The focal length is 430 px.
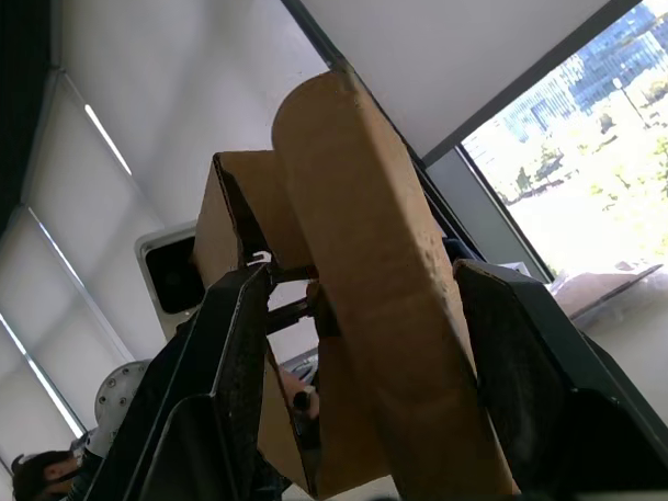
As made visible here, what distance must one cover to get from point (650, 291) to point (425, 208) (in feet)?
1.156

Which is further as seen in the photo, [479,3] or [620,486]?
[479,3]

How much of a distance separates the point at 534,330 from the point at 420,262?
0.023m

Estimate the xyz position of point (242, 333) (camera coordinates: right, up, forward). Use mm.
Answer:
(-16, -14, 75)

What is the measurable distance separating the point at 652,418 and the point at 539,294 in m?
0.023

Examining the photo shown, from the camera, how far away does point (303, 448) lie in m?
0.106

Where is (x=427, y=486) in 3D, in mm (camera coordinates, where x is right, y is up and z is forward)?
(17, -43, 79)

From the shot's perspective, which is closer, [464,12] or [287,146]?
[287,146]

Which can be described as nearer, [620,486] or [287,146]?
[620,486]

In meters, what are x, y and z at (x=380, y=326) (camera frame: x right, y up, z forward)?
(0.009, -0.014, 0.082)

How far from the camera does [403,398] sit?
8.1cm

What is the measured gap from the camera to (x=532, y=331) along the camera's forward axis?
66mm

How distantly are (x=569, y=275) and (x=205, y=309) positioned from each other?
46.9 cm

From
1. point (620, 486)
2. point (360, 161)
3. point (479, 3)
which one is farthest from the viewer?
point (479, 3)

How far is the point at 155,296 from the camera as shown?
0.230 metres

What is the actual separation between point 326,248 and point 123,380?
31.6 centimetres

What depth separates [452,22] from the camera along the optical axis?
817 millimetres

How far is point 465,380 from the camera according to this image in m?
0.080

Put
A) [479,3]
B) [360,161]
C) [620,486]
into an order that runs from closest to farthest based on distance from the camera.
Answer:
1. [620,486]
2. [360,161]
3. [479,3]

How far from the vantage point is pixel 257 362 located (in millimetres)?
82

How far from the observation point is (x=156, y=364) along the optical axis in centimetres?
6.8

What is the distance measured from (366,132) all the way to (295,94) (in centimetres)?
1.9

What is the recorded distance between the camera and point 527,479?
6.7cm
